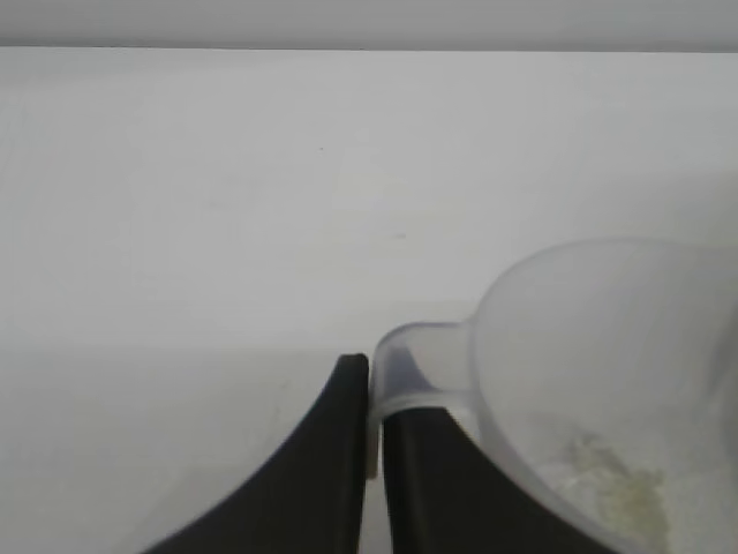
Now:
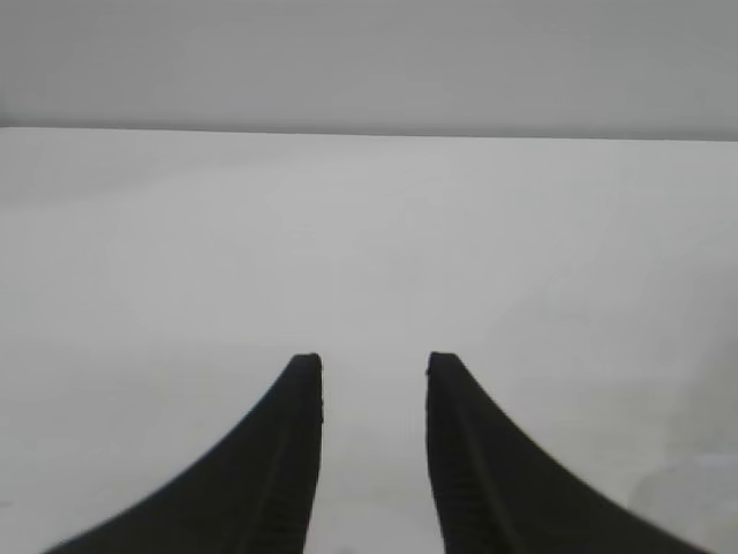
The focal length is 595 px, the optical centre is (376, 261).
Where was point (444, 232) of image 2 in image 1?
[299, 143]
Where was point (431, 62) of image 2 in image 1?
out of view
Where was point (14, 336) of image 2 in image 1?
out of view
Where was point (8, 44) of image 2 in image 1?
out of view
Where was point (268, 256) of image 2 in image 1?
[59, 168]
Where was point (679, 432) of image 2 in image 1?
[556, 371]
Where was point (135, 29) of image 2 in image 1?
out of view
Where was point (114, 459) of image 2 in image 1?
out of view
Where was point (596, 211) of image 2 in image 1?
[501, 122]
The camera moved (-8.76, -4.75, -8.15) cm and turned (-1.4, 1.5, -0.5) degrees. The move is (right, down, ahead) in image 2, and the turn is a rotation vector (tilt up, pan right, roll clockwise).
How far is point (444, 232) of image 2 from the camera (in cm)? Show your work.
Same point in image 1: (299, 143)
Lens distortion: small
Corrected for the turn = (299, 143) rotated by (1.4, -1.5, 0.5) degrees = (284, 127)
Parallax in x = 284 - 444 = -160 px
Pixels from centre = 284 - 376 = -92 px
Depth = (focal length * move right - pixels from centre * move ahead) / parallax = (595 * (-8.76) - (-92) * (-8.15)) / (-160) = (-5212.2 - 749.8) / (-160) = -5962 / (-160) = 37.3 cm
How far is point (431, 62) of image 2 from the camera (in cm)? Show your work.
Same point in image 1: out of view, so can't triangulate
Depth ≈ 43.4 cm
